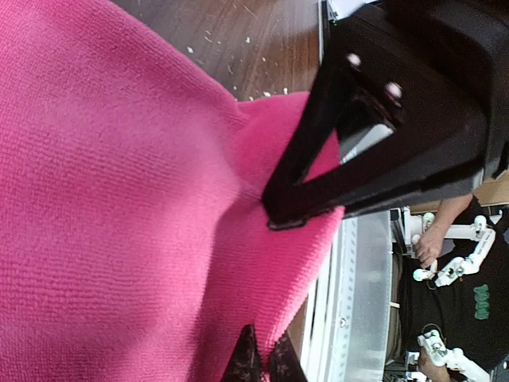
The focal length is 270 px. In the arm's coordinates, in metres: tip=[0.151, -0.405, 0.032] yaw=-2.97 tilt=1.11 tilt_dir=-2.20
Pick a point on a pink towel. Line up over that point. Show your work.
Pink towel: pixel (140, 254)
Going straight down, the gripper lands at: (235, 332)
Error right in the picture ≈ -0.046 m
Error up in the picture ≈ 0.030 m
Picture right, in the arm's axes = (cos(yaw), sin(yaw)) = (cos(-2.97), sin(-2.97)) = (-0.985, -0.171)
Picture up, in the arm's axes = (-sin(yaw), cos(yaw)) = (0.171, -0.985)
Move = error right · picture right + error up · picture up = -0.046 · (-0.985, -0.171) + 0.030 · (0.171, -0.985) = (0.050, -0.022) m
Goal = tip + move = (0.151, -0.405) + (0.050, -0.022) = (0.201, -0.427) m
Length of the move = √(0.050² + (-0.022)²) = 0.055 m
Lined up already (within 0.02 m)? 0.055 ≥ 0.02, so no
